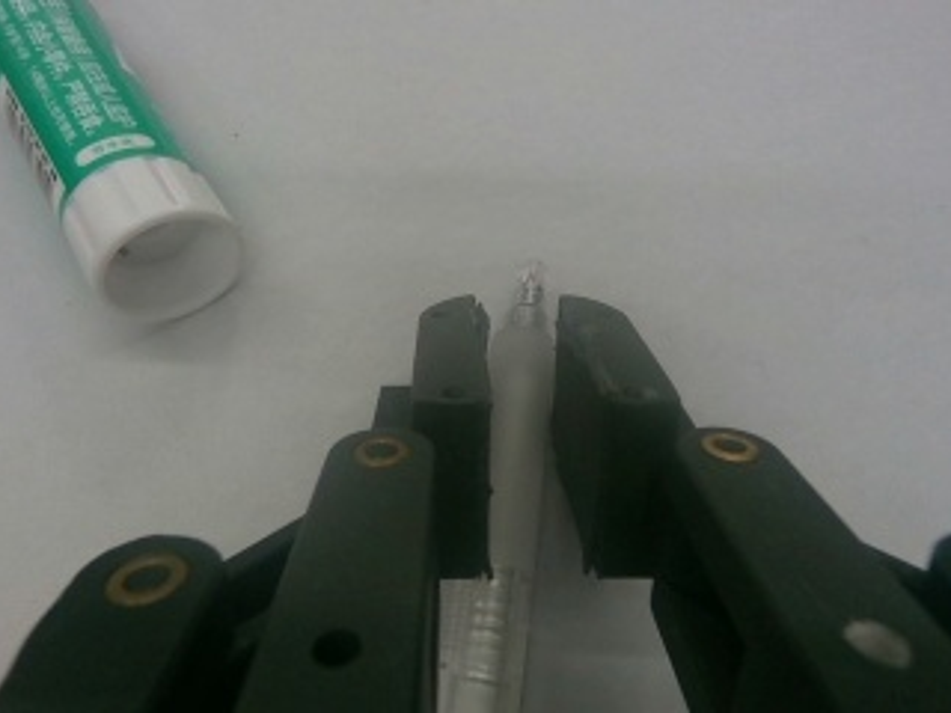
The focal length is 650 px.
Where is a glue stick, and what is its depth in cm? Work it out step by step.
Position in the image: (150, 230)
Edge pixels: (38, 171), (156, 110)
Size in pixels = √((156 - 38)² + (171 - 110)²) = 133 px
Real size ≈ 2.2 cm
Distance from the camera = focal length · real size / size in pixels = 650 · 2.2 / 133 = 10.8 cm
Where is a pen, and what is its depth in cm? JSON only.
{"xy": [482, 601], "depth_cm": 8.6}
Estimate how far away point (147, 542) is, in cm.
6.2
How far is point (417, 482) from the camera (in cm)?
6.8
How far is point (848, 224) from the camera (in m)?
0.129
